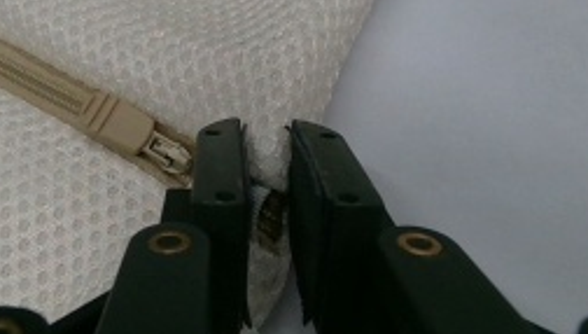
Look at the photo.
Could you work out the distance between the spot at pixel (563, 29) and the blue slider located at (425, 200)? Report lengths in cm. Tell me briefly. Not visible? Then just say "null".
null
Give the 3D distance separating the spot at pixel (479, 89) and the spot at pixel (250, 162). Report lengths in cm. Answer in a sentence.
The actual distance between the spot at pixel (479, 89) and the spot at pixel (250, 162) is close to 7.8 cm.
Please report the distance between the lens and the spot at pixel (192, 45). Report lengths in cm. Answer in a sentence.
In this image, the depth of the spot at pixel (192, 45) is roughly 12.0 cm.
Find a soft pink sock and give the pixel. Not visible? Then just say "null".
null
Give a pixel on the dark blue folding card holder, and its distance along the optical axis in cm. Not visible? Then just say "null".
null
